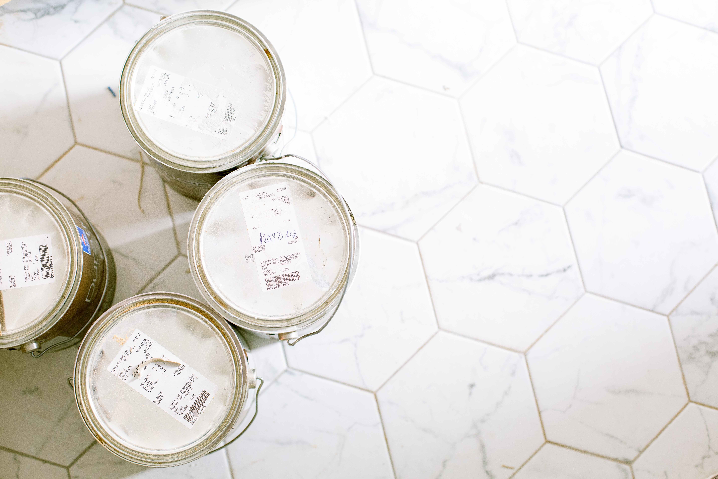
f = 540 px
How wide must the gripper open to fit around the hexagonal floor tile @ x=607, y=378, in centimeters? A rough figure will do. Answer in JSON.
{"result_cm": 20}
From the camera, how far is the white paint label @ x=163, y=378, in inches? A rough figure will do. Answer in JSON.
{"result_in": 21}
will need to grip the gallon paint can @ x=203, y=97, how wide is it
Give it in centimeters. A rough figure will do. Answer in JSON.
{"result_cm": 17}
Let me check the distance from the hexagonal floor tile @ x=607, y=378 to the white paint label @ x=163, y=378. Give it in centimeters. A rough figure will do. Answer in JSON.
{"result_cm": 57}
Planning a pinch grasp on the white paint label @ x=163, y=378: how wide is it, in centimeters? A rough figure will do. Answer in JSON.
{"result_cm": 5}
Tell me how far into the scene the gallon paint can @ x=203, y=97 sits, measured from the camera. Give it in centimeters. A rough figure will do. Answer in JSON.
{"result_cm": 55}
